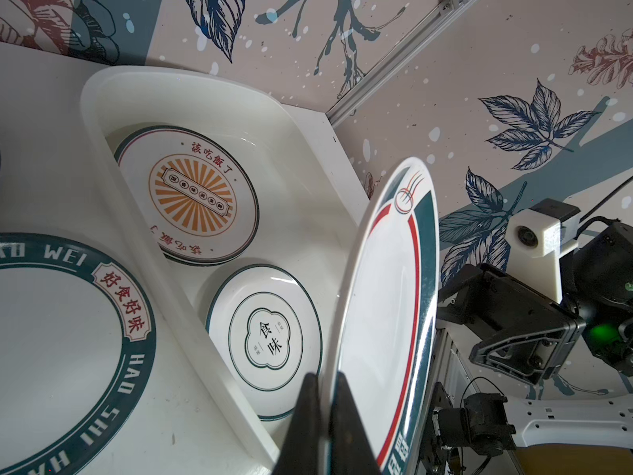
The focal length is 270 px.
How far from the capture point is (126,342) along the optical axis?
0.832ft

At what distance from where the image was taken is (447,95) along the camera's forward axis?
680 mm

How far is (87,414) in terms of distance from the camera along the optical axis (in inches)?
8.67

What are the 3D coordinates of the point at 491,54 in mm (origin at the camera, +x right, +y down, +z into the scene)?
(413, -403, 611)

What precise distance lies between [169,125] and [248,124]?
132 millimetres

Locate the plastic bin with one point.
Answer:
(142, 214)

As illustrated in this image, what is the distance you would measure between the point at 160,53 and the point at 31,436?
17.49 inches

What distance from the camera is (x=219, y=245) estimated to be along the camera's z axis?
0.350 meters

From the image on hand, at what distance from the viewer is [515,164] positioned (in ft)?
2.075

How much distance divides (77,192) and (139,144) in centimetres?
7.9

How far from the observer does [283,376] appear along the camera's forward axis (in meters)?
0.361

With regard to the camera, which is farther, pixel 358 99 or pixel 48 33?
pixel 358 99

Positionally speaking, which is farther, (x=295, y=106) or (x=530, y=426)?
(x=295, y=106)

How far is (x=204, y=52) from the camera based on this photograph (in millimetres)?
443

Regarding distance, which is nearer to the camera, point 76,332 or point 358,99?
point 76,332

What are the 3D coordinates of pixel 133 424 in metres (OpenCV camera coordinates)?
(-0.160, 0.153, 0.239)

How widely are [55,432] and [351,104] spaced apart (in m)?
0.867

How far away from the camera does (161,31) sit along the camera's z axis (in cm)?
37.5
